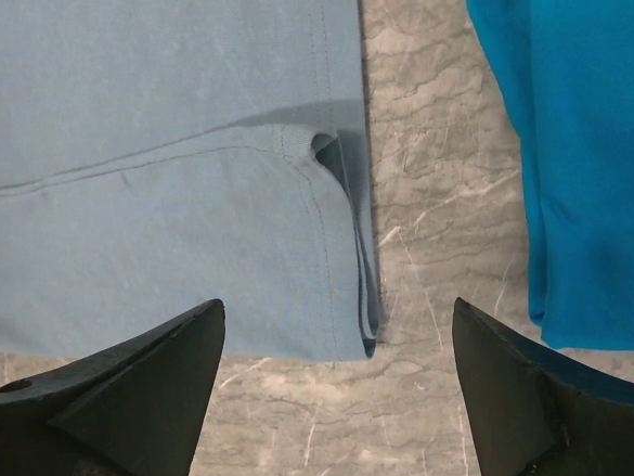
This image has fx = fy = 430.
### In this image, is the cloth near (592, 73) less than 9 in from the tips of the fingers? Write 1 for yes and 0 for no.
1

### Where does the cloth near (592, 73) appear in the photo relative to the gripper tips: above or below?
above

